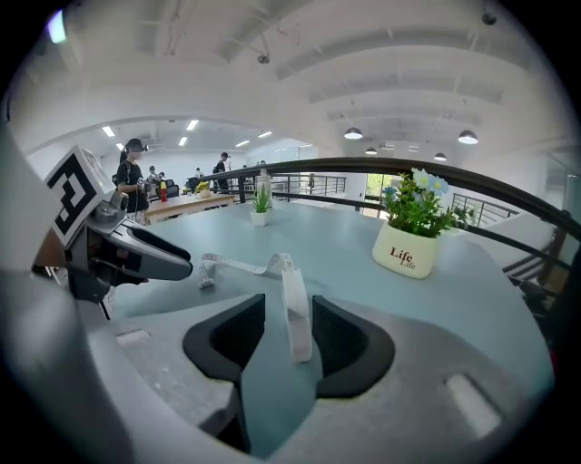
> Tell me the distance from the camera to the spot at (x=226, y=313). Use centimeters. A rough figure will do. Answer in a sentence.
The spot at (x=226, y=313) sits about 7 cm away.
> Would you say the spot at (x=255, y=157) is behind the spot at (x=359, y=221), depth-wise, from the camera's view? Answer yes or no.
yes
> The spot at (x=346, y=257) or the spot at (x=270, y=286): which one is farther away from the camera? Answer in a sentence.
The spot at (x=346, y=257) is the farther one.
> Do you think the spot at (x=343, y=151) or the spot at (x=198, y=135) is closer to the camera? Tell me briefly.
Looks like the spot at (x=198, y=135).
